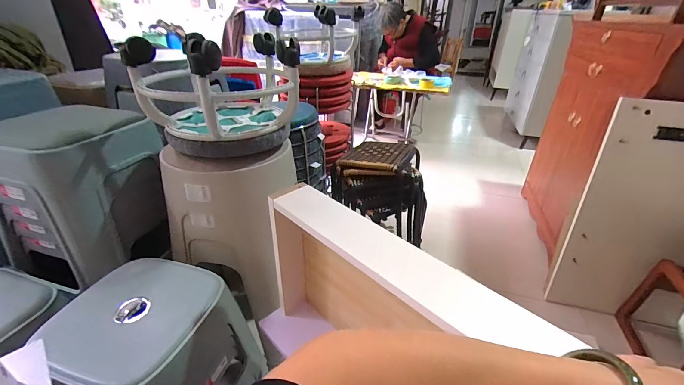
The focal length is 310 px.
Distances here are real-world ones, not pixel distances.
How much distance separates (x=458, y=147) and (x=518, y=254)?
1.43 metres

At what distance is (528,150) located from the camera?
2.52 metres

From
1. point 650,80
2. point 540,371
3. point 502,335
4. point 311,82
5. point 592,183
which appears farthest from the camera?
point 311,82

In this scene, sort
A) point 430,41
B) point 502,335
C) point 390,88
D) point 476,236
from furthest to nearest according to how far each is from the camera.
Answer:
1. point 430,41
2. point 390,88
3. point 476,236
4. point 502,335

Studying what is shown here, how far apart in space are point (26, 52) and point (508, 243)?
2.15m

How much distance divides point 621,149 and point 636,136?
0.05 meters

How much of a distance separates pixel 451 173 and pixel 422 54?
0.97 metres

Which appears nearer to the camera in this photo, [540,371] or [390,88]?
[540,371]

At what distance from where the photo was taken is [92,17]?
65.56 inches

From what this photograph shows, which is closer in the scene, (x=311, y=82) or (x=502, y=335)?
(x=502, y=335)

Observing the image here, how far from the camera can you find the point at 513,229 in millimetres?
1606

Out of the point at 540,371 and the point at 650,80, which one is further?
the point at 650,80

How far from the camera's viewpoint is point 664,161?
0.93 meters

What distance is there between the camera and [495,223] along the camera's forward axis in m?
1.64

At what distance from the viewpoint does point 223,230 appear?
753 millimetres

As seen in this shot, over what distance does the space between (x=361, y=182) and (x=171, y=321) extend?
2.308ft

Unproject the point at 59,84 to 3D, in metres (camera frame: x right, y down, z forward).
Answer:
(-0.969, -0.370, 1.079)

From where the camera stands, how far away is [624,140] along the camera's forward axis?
0.94m

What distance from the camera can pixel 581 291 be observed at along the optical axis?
1085 millimetres

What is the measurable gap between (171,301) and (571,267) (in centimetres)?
126.9

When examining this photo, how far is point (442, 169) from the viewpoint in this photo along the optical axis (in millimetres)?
2419

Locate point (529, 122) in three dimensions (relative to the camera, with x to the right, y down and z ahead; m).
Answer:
(1.501, -0.559, 2.514)

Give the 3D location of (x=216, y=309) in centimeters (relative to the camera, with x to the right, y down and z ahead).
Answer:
(-23.9, 22.2, 59.8)
